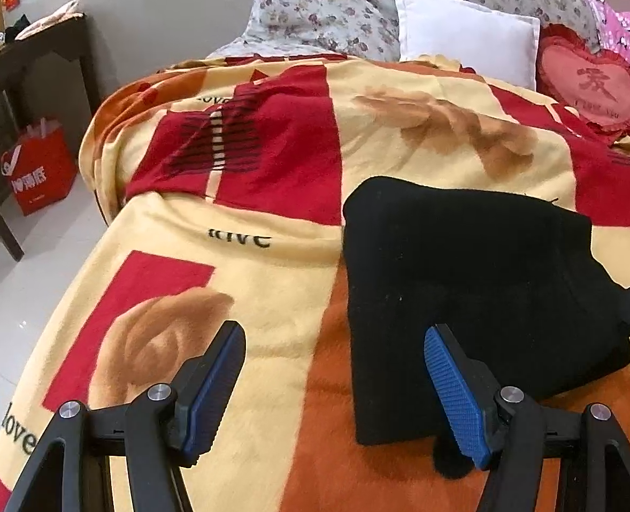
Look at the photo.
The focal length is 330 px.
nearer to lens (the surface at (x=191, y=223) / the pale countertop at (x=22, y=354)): Not in this picture
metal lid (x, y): Not visible
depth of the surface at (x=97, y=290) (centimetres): 23.2
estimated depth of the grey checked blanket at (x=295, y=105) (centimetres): No grey checked blanket visible
